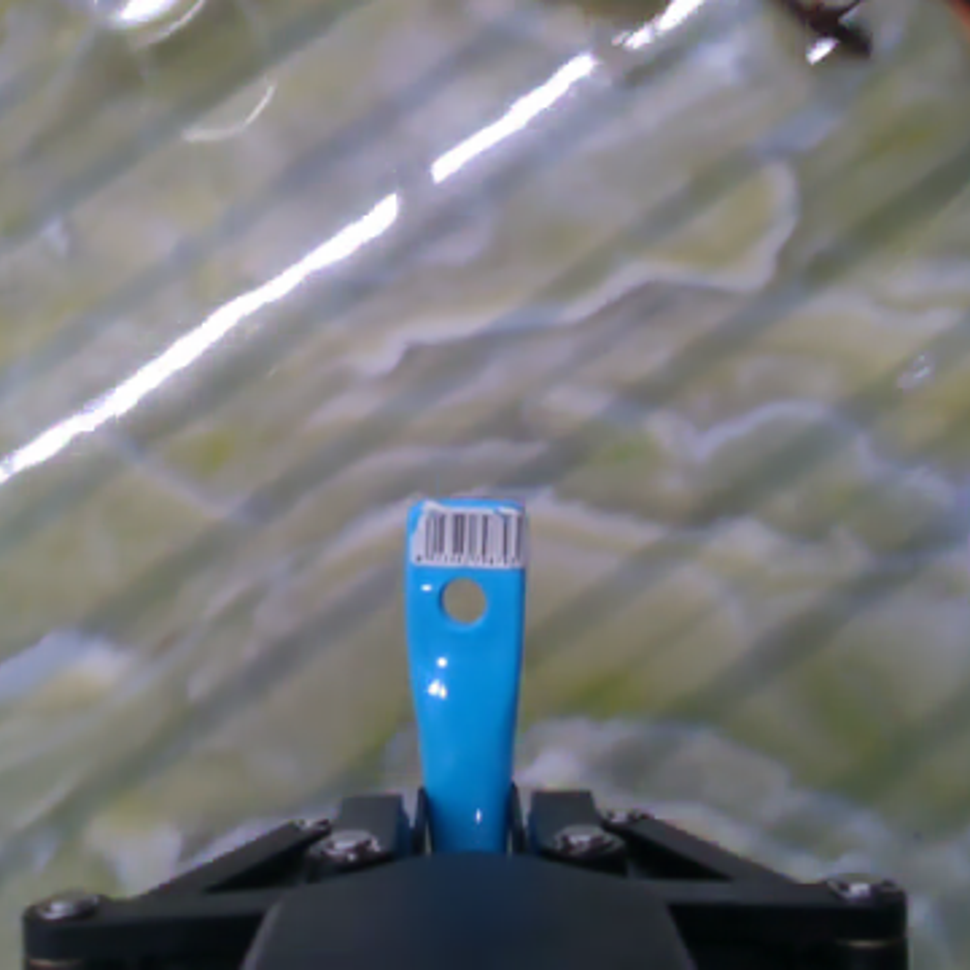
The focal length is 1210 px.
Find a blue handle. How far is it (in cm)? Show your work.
Pixel: (467, 529)
Edge pixels: (410, 674), (518, 674)
Apparent size = 518 - 410 = 108 px
Actual size: about 1.4 cm
Distance from the camera = focal length * actual size / apparent size = 1210 * 1.4 / 108 = 15.7 cm
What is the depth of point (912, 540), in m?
0.339
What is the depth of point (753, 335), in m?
0.354
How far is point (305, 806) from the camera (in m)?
0.342
